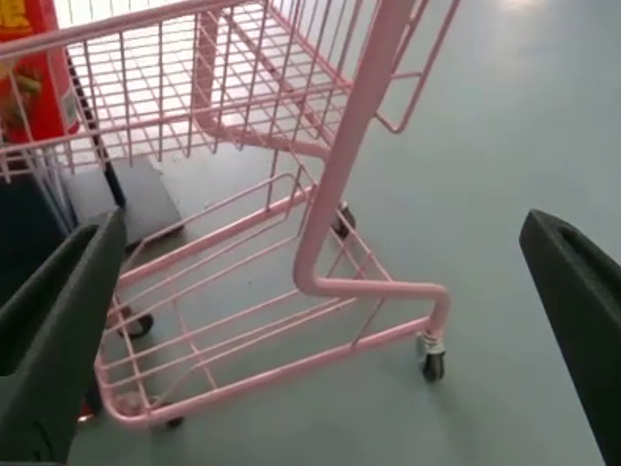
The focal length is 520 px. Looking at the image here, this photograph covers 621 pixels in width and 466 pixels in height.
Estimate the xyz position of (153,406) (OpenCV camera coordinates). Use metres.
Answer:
(-0.254, 0.280, 0.811)

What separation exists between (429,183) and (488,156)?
0.203m

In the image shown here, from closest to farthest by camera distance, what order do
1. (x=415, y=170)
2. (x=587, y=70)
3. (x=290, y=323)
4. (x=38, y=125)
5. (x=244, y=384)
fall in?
(x=38, y=125) → (x=244, y=384) → (x=290, y=323) → (x=415, y=170) → (x=587, y=70)

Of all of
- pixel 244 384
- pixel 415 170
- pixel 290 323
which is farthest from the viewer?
pixel 415 170

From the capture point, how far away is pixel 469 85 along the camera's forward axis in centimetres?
160.9

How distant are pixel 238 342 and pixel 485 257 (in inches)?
23.18

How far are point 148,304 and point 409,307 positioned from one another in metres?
0.529

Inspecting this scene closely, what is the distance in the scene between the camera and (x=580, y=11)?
1.931 m

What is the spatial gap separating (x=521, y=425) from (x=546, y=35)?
1.413 meters

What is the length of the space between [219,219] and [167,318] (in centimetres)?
31.6

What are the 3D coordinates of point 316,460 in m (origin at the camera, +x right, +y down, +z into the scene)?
(0.009, 0.388, 0.872)

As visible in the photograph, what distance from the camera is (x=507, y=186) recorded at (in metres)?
1.342

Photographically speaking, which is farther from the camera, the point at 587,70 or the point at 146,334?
the point at 587,70

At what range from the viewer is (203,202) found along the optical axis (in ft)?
4.237

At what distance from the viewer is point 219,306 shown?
1.062m

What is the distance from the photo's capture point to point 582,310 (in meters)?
0.097

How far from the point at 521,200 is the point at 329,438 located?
0.776 meters

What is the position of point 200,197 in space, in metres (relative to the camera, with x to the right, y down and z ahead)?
(-0.281, -0.088, 1.299)

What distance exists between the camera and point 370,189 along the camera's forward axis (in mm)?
1307

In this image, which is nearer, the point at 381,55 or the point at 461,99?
the point at 381,55

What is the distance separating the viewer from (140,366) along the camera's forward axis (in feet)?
3.063

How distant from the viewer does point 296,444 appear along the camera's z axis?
88.8 cm

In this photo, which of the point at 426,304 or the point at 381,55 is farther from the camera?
the point at 426,304
